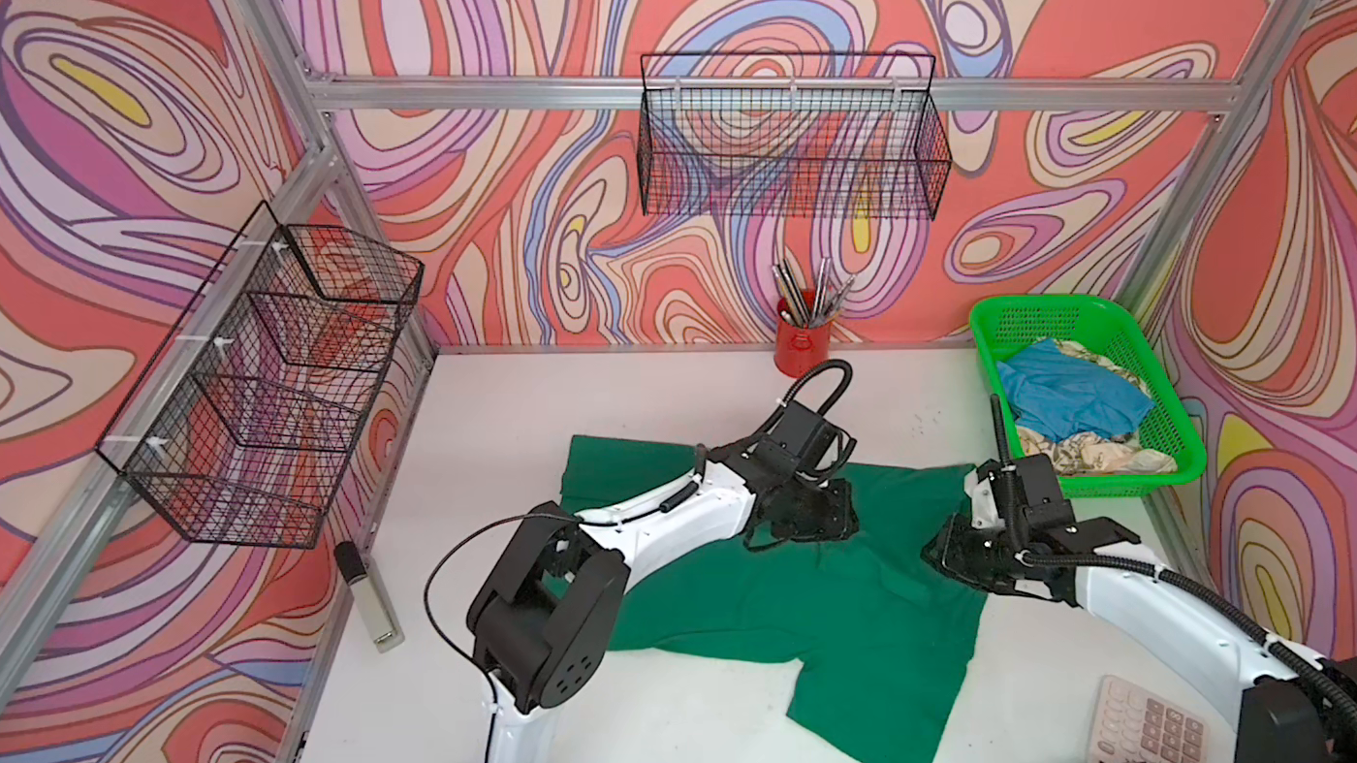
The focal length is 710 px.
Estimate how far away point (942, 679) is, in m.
0.87
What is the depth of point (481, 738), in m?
0.58
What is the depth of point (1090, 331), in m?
1.18
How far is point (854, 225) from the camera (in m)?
1.12
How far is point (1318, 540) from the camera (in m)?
0.81
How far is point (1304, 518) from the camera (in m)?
0.84
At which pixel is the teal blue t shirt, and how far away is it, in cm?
(1053, 392), 111.0 cm
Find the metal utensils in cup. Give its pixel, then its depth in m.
(805, 307), 1.176 m
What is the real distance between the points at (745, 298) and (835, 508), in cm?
51.0
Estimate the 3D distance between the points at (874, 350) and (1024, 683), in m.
0.61
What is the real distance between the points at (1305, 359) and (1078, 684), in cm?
46.9
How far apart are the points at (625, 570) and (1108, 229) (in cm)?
98.6
